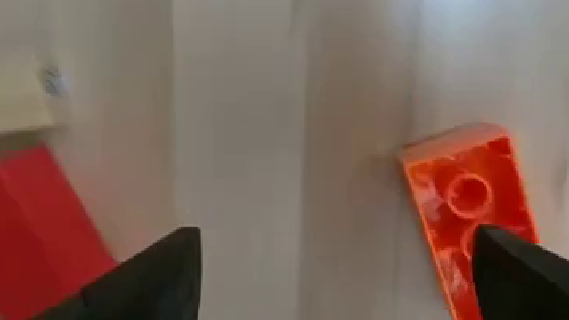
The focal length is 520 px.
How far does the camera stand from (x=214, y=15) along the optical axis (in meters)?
0.170

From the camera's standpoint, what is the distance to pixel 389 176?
0.586ft

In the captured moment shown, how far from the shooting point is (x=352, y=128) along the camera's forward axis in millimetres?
176

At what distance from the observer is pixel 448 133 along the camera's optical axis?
172 mm

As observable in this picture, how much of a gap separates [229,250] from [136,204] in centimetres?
3.8

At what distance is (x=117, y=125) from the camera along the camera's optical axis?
0.592ft

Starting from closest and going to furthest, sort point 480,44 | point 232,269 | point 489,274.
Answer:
1. point 489,274
2. point 480,44
3. point 232,269

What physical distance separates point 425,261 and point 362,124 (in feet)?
0.181

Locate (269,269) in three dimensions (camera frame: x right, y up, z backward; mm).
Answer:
(-6, -40, -189)

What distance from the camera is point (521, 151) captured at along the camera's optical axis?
17.4 centimetres

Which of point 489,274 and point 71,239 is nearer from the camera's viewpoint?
point 489,274

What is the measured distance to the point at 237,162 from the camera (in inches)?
7.12

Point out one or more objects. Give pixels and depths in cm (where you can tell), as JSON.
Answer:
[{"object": "orange brick", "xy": [467, 228]}, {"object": "red block", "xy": [21, 232], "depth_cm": 15.9}]

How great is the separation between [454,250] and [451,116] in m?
0.044

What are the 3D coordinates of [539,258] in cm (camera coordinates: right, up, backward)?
(4.3, -1.7, -8.7)

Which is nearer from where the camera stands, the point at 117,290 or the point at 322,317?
the point at 117,290

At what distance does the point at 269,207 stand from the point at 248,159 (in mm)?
19

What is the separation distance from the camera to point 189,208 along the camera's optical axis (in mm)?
186
